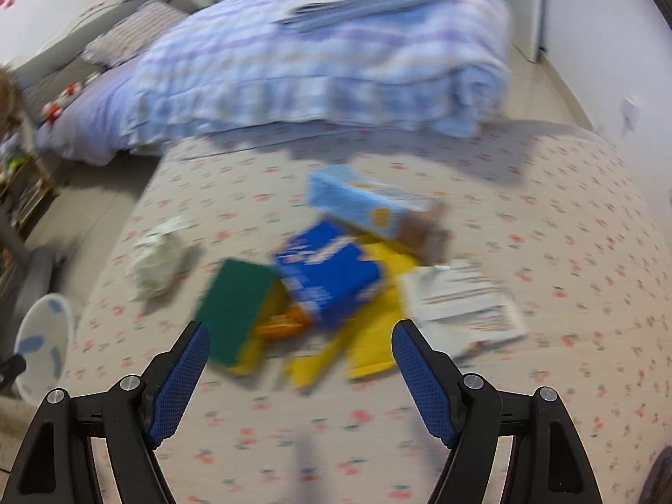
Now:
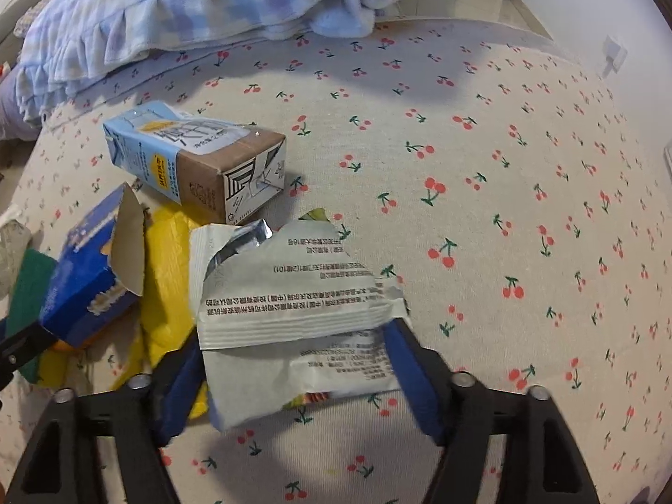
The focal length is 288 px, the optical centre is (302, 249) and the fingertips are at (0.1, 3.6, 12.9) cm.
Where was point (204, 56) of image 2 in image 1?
[350, 131]
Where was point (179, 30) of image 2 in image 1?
[346, 109]
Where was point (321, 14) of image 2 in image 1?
[442, 118]
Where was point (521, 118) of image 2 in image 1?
[559, 194]
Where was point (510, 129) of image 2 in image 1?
[553, 203]
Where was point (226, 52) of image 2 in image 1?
[370, 132]
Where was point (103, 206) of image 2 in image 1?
[317, 234]
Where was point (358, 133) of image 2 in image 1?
[471, 206]
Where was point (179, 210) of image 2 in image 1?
[380, 241]
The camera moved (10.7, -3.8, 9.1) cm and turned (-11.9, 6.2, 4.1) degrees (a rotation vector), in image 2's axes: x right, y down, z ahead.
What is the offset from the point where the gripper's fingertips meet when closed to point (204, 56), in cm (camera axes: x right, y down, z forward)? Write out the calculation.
Match in image 1: (350, 131)
Lens distortion: too large to triangulate
Depth by eye ≈ 22.0 cm
Right of the camera ≈ -9.4 cm
Down from the camera ≈ -18.5 cm
From the fingertips = (right, down, depth) - fingertips = (-9.4, -18.5, 22.0) - (0.1, 3.6, 12.9) = (-9.5, -22.1, 9.1) cm
Between the fingers? no
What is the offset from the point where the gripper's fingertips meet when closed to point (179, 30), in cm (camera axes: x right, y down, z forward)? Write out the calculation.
Match in image 1: (346, 109)
Lens distortion: too large to triangulate
Depth by eye ≈ 17.1 cm
Right of the camera ≈ -10.2 cm
Down from the camera ≈ -18.2 cm
From the fingertips = (right, down, depth) - fingertips = (-10.2, -18.2, 17.1) - (0.1, 3.6, 12.9) = (-10.3, -21.8, 4.2) cm
Between the fingers? no
